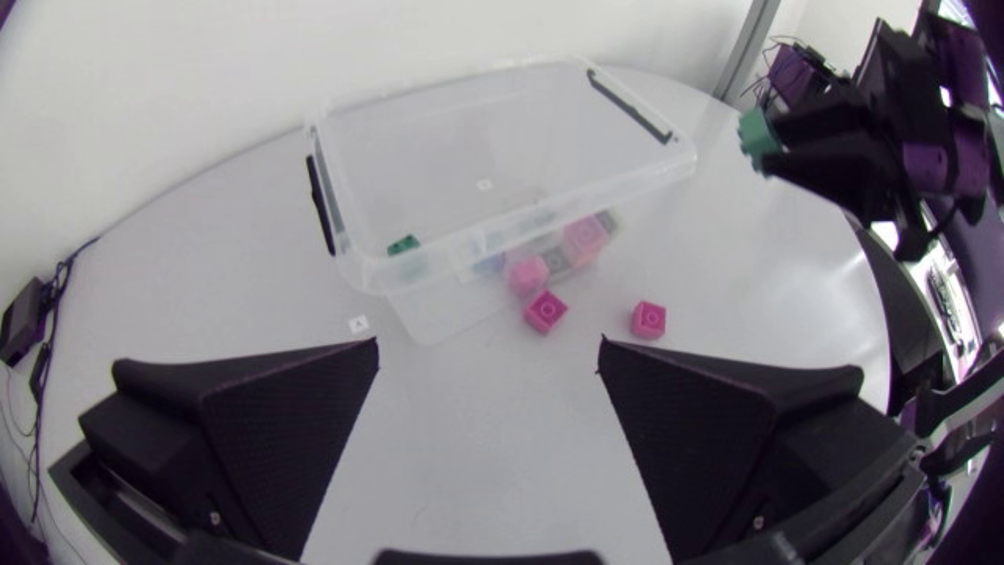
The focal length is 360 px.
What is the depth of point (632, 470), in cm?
26.6
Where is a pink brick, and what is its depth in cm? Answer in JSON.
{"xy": [545, 311], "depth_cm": 34.0}
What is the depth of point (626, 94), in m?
0.299
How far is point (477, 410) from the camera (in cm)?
29.5
